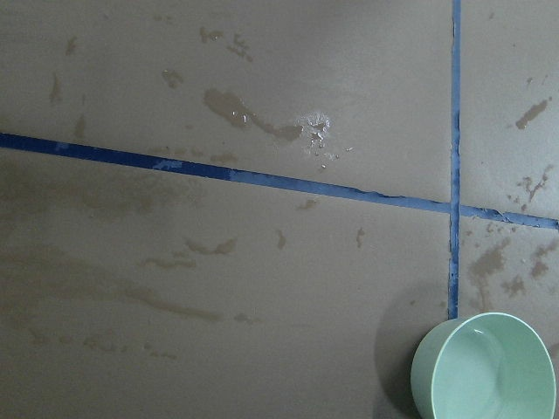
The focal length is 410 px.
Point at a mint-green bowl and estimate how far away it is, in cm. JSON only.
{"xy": [482, 367], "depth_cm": 35.9}
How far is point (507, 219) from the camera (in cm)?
39.5
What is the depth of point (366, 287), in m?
0.344
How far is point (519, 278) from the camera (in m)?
0.390
